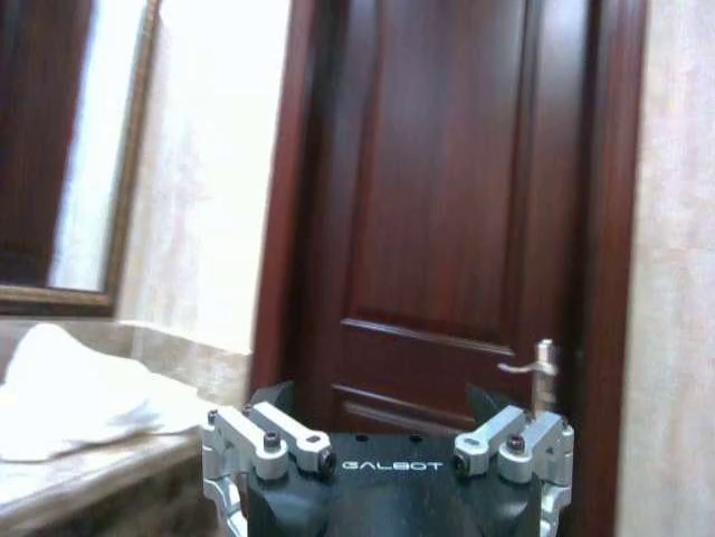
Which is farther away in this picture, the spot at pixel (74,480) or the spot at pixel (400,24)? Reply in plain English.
I think the spot at pixel (400,24).
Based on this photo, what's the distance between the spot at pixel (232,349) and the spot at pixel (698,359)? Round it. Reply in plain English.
Around 96 centimetres.
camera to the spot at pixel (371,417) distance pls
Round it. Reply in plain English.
Close to 89 centimetres.
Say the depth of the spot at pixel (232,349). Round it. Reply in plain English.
That's 90 centimetres.
